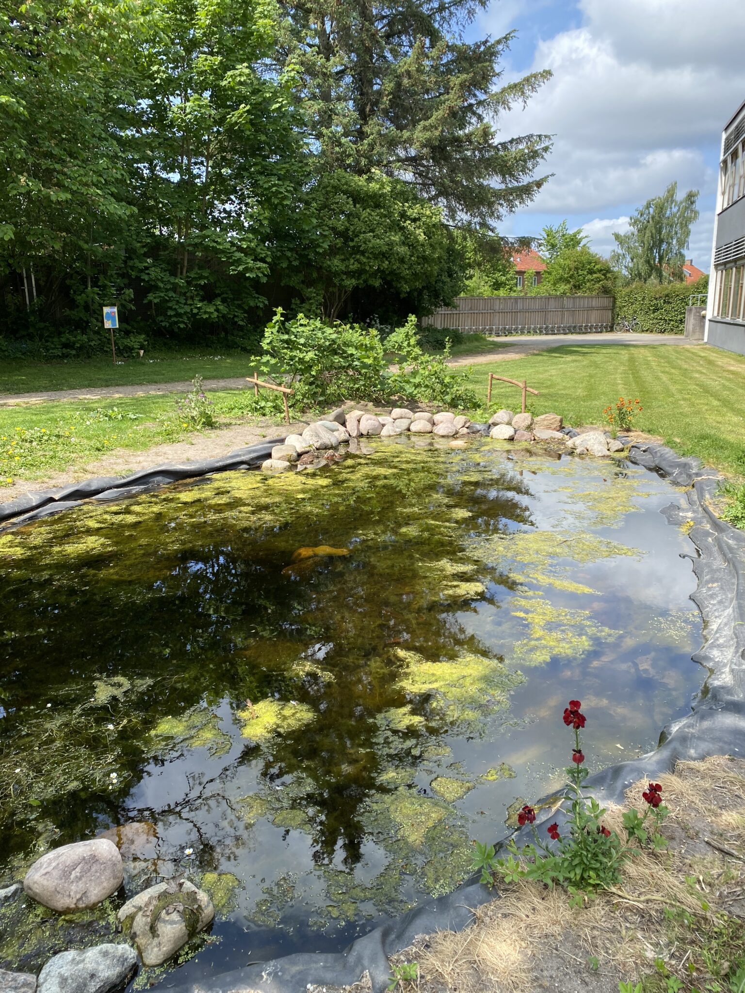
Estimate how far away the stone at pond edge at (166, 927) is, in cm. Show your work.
Edge pixels: (134, 943), (206, 893)
True size ~ 25.3 cm
Size in the image = sqrt((206 - 134)**2 + (943 - 893)**2) = 88 px
Focal length ~ 680 px
Depth = focal length * true size / size in the image = 680 * 25.3 / 88 = 195.5 cm
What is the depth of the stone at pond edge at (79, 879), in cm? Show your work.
Edge pixels: (23, 889), (122, 862)
True size ~ 31.3 cm
Size in the image = sqrt((122 - 23)**2 + (889 - 862)**2) = 103 px
Depth = focal length * true size / size in the image = 680 * 31.3 / 103 = 206.6 cm
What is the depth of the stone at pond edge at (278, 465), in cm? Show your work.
Edge pixels: (261, 464), (291, 468)
True size ~ 33.0 cm
Size in the image = sqrt((291 - 261)**2 + (468 - 464)**2) = 30 px
Depth = focal length * true size / size in the image = 680 * 33.0 / 30 = 748.0 cm
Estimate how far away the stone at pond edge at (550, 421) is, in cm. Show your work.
Edge pixels: (533, 420), (563, 422)
True size ~ 37.2 cm
Size in the image = sqrt((563 - 533)**2 + (422 - 420)**2) = 30 px
Depth = focal length * true size / size in the image = 680 * 37.2 / 30 = 843.2 cm
